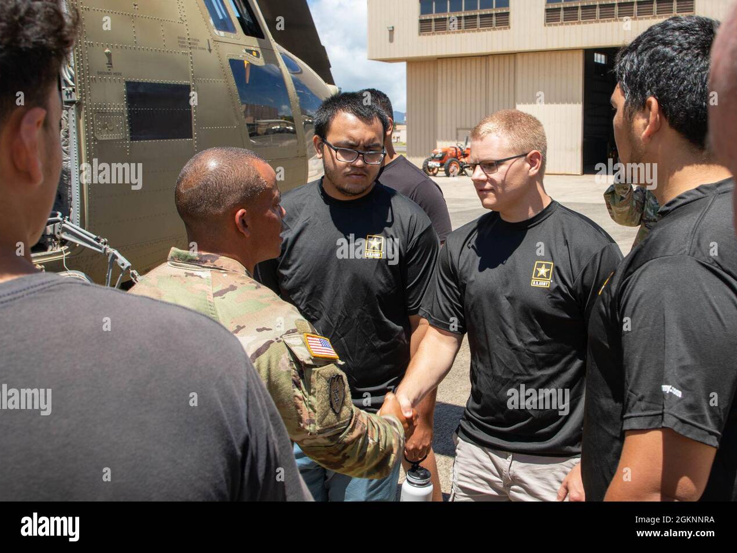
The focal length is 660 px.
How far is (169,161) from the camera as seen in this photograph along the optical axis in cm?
581

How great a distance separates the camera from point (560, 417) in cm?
298

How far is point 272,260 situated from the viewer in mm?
3550

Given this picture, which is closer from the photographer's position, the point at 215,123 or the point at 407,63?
the point at 215,123

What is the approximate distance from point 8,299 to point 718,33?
1.07m

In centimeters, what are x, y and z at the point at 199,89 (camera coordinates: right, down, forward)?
(-157, -173, 611)

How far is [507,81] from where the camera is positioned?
36.7 m

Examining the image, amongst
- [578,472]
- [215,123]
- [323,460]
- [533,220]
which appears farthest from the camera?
[215,123]

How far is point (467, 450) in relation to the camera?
10.4ft

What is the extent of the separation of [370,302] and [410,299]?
0.76ft

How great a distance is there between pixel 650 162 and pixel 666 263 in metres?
0.46

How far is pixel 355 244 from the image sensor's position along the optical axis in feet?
11.4

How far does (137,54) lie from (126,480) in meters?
5.20

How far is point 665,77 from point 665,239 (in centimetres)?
54

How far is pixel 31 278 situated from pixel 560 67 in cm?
3796

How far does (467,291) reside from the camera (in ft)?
10.3

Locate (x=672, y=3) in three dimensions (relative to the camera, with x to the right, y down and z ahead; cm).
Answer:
(1464, -1313, 3168)

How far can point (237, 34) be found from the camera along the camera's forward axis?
6752 mm

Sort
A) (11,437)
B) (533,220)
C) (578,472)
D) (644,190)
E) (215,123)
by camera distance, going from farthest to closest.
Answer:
(215,123), (644,190), (533,220), (578,472), (11,437)

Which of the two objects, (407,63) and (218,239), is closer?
(218,239)

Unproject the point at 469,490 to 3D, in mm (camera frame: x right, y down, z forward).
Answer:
(493, 1043, 3202)

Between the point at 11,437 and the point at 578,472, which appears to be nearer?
the point at 11,437

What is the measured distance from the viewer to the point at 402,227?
11.6 feet
